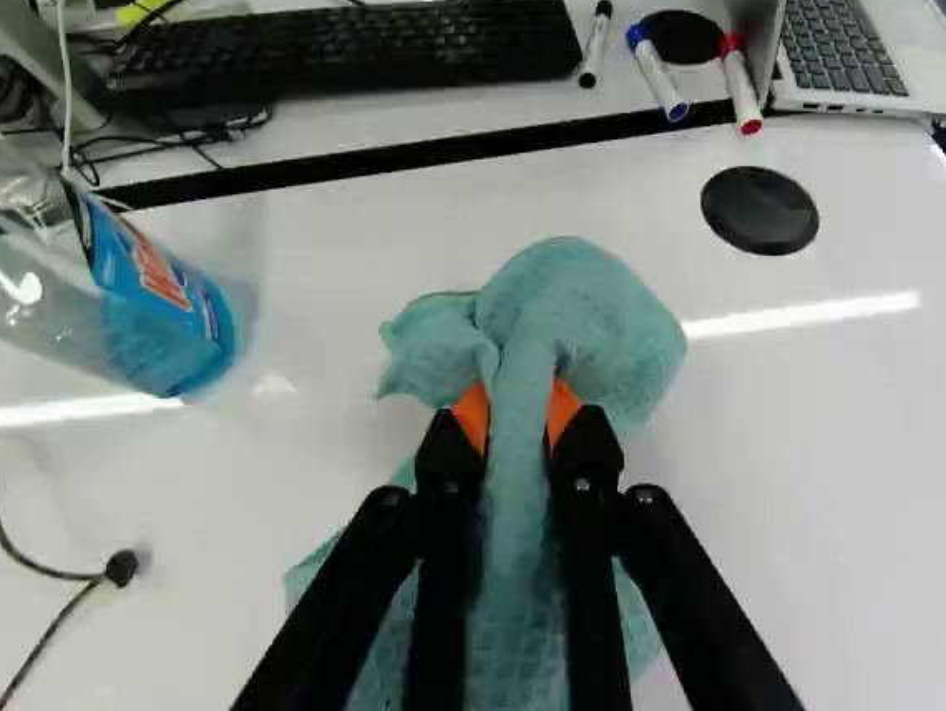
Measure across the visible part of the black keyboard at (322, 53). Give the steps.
Real size ≈ 42.3 cm
Opposite edges: (109, 70), (574, 34)
Size in the image = √((574 - 109)² + (70 - 34)²) = 466 px
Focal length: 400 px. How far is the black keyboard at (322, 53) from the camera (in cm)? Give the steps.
Distance from the camera = focal length × real size / size in the image = 400 × 42.3 / 466 = 36.3 cm
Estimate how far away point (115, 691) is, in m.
0.196
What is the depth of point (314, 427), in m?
0.256
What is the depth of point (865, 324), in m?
0.276
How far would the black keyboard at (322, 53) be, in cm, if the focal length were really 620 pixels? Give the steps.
Distance from the camera = focal length × real size / size in the image = 620 × 42.3 / 466 = 56.3 cm
